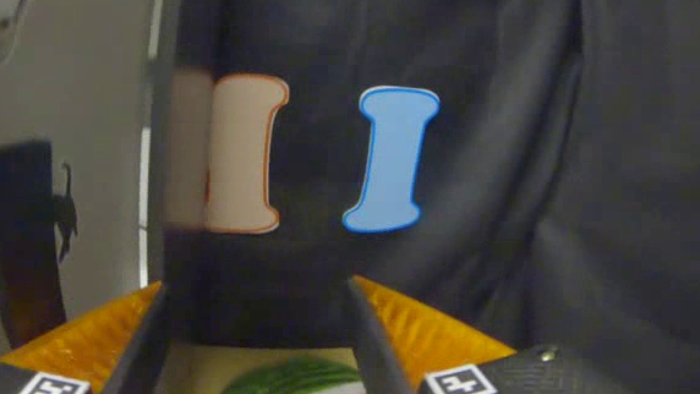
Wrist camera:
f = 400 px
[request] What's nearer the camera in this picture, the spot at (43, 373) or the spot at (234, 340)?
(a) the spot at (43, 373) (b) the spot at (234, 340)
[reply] a
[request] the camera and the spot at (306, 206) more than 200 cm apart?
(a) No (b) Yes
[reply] a
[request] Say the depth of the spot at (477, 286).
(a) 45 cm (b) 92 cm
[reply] b
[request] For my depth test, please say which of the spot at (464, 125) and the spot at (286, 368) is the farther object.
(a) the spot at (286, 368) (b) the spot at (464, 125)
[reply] b
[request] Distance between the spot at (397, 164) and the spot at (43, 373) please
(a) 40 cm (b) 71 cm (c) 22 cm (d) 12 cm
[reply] b
